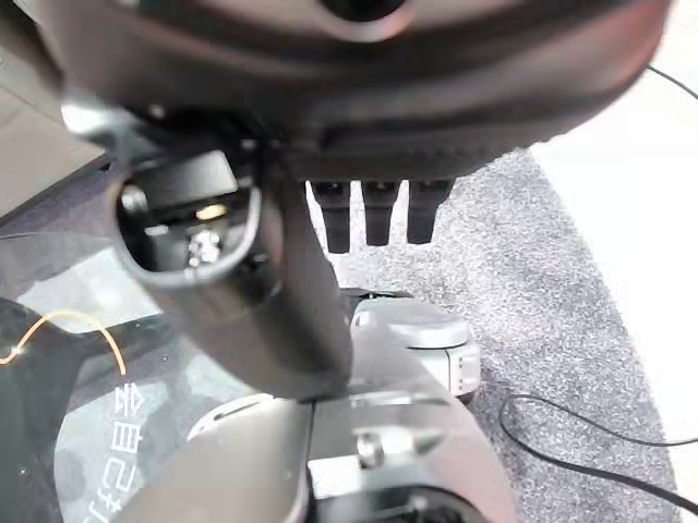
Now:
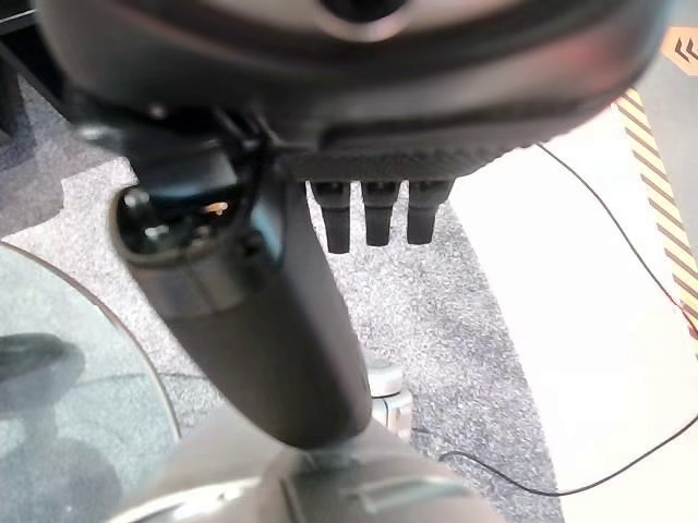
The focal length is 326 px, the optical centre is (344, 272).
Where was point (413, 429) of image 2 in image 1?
[493, 381]
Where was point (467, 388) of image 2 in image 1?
[555, 340]
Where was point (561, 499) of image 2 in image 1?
[669, 450]
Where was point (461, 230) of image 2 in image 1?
[539, 172]
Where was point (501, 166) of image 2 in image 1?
hidden
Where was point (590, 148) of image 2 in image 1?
[694, 54]
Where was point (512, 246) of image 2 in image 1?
[602, 183]
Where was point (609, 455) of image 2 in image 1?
out of view
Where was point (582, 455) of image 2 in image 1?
[695, 405]
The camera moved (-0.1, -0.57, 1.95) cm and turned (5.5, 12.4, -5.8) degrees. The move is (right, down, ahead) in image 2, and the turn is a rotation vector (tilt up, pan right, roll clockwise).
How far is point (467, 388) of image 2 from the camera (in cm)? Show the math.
In image 1: (555, 340)
Lens distortion: small
With the camera's turn undone = (555, 340) rotated by (-5.5, -12.4, 5.8) degrees = (462, 381)
Parallax in y = 381 - 388 = -7 px, too small to triangulate
Depth ≈ 56.1 cm
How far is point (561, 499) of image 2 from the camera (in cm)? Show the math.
In image 1: (669, 450)
Lens distortion: too large to triangulate
Depth ≈ 54.3 cm
